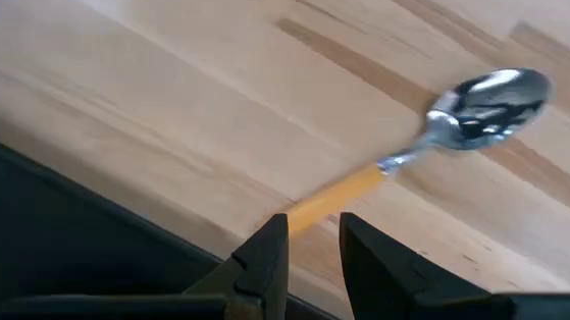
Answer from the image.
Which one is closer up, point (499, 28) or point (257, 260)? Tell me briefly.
Point (499, 28) and point (257, 260) differ in depth, and the closer of them is point (257, 260).
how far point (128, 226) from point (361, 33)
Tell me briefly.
In the real scene, point (128, 226) and point (361, 33) are separated by 20.1 cm, point to point.
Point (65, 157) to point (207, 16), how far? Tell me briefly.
In the real scene, point (65, 157) and point (207, 16) are separated by 13.6 cm, point to point.
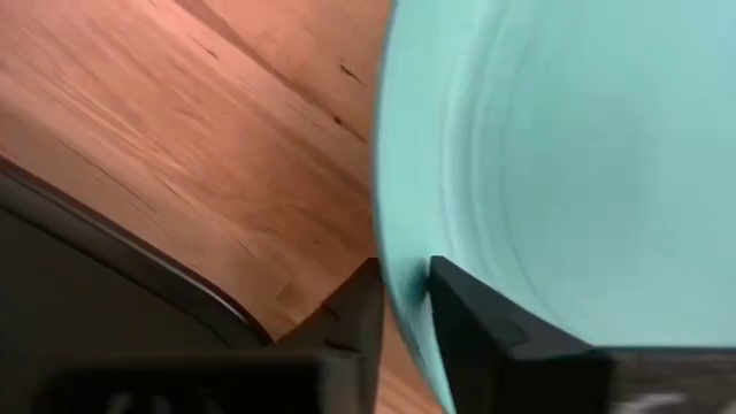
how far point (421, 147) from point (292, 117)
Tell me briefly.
In the real scene, point (421, 147) and point (292, 117) are separated by 3.9 cm, point to point.
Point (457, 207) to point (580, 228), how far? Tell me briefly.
In the real scene, point (457, 207) and point (580, 228) are separated by 4.1 cm, point to point.
